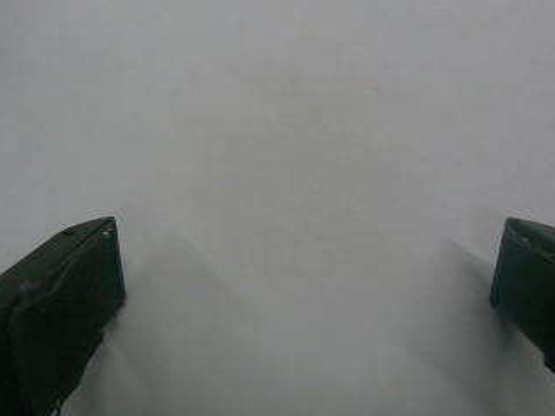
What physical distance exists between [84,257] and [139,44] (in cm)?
10.9

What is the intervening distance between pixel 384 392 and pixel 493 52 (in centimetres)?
13.6

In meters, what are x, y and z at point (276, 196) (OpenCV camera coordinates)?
(0.000, -0.004, 0.126)

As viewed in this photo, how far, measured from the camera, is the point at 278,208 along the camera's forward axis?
0.124 meters

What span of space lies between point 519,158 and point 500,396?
79 millimetres

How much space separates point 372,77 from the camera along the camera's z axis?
0.146 m

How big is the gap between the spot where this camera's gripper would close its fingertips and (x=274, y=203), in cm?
1.7

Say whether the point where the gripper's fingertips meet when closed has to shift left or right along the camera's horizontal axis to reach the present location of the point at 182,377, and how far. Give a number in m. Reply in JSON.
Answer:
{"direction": "left", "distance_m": 0.033}

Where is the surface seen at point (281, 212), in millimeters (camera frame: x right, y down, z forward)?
(1, 1, 124)

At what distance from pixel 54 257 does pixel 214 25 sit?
12.2 centimetres

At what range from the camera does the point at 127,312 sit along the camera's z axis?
0.109 m

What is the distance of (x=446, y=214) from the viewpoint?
12.5 cm

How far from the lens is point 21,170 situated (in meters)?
0.127

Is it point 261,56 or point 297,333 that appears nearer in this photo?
point 297,333

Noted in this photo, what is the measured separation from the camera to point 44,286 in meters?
0.063

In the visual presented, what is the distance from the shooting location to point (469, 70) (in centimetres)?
14.8

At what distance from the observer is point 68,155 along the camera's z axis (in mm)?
130

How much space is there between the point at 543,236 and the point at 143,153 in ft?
0.383

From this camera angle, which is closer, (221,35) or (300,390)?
(300,390)

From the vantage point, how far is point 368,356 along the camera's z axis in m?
0.107

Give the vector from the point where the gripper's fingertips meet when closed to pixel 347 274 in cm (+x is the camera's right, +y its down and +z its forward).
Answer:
(1.4, 1.4, 0.4)

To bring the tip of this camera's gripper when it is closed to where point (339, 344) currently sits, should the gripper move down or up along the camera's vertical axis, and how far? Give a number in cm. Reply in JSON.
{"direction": "down", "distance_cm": 3.3}

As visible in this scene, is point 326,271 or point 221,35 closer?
point 326,271

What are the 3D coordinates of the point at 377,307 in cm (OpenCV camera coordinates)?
(3.0, 3.0, 11.3)

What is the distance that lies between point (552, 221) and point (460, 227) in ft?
0.102
